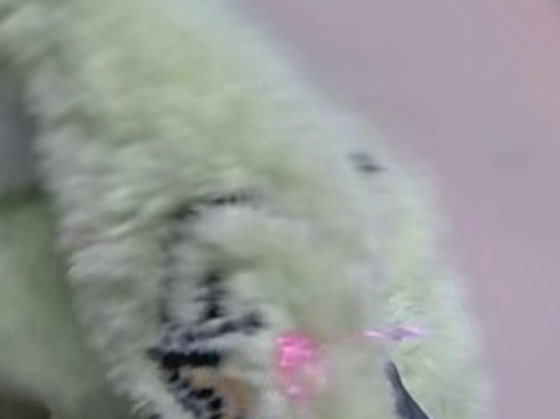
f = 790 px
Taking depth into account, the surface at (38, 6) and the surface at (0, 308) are 3.0 cm apart.
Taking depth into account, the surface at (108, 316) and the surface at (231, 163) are 1.7 cm apart.
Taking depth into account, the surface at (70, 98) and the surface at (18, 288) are 2.1 cm apart.
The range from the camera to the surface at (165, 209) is 6.7 cm.
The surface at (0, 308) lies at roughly 7.9 cm from the camera.
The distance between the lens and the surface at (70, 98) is 7.1 cm.
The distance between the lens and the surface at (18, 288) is 7.9 cm.
